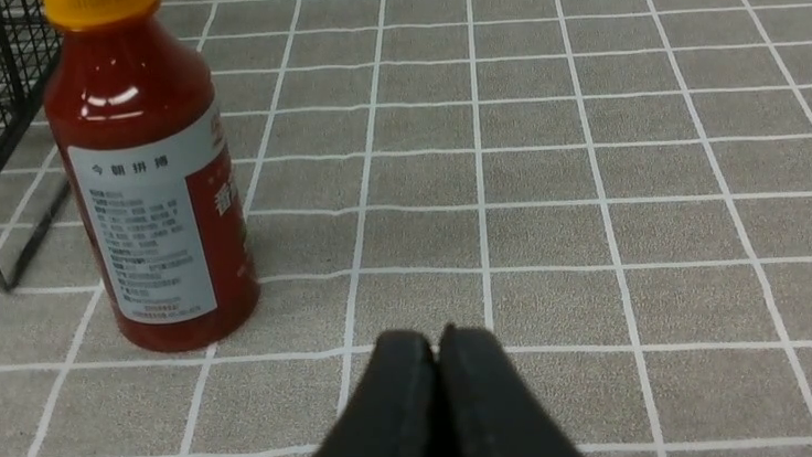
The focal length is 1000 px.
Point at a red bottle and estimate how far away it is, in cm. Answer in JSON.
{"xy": [129, 97], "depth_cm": 30.3}
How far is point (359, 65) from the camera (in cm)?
51.1
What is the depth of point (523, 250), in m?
0.385
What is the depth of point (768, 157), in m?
0.421
